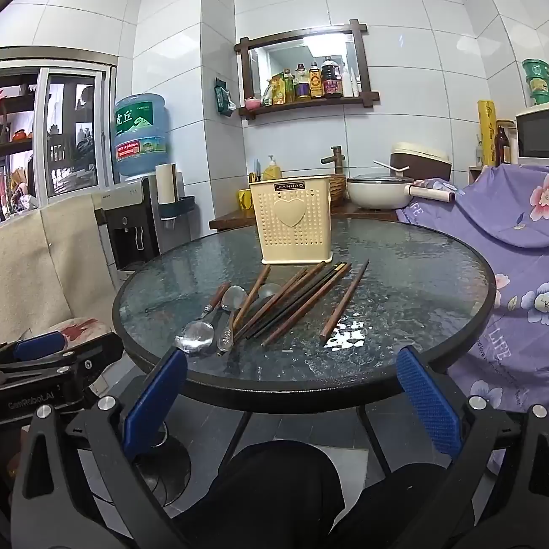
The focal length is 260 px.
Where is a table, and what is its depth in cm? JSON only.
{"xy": [417, 270], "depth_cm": 40.8}
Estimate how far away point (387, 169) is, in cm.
124.8
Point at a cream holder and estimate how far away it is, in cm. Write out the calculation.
Pixel: (292, 220)
Endpoints: (289, 178), (292, 263)
Span in the image = √((292 - 289)² + (263 - 178)²) = 85 px
Real span ≈ 15.7 cm
Distance from the camera = focal length · real span / span in the image = 260 · 15.7 / 85 = 48.0 cm
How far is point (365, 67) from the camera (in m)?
1.025
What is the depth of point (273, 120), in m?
1.304
